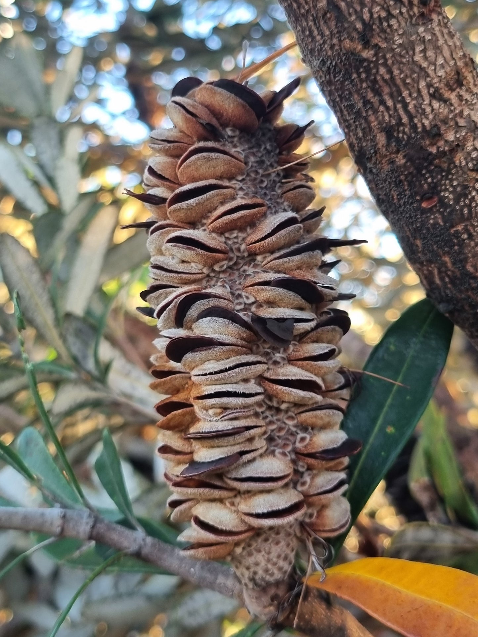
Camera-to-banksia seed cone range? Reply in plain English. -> The estimated depth of the banksia seed cone from the camera is 0.200m.
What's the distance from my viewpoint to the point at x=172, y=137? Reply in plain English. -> The image puts the point at x=172, y=137 at a depth of 0.220m.
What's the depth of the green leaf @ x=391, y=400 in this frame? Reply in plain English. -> The green leaf @ x=391, y=400 has a depth from the camera of 0.230m.
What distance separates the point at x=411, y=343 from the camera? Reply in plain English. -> The point at x=411, y=343 is at a depth of 0.229m.
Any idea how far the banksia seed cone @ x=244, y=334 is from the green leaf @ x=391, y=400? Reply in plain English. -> The segment joining the banksia seed cone @ x=244, y=334 and the green leaf @ x=391, y=400 has a length of 0.057m.
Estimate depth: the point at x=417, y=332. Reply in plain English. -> Seen from the camera, the point at x=417, y=332 lies at a depth of 0.227m.
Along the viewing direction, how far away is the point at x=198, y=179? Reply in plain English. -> The point at x=198, y=179 lies at roughly 0.214m from the camera.
